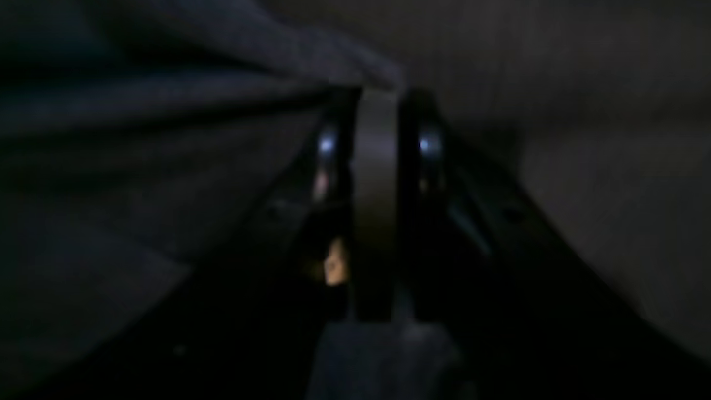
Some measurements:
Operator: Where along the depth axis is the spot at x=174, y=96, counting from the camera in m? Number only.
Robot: 0.130
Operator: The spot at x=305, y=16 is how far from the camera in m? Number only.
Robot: 0.134
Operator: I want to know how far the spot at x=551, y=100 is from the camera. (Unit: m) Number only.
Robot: 0.135
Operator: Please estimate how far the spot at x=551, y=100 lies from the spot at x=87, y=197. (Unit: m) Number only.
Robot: 0.121
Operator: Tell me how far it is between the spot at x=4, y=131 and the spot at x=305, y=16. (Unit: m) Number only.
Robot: 0.079
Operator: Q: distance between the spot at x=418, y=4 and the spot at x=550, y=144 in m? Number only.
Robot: 0.050
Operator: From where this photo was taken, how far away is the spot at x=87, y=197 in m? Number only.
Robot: 0.139
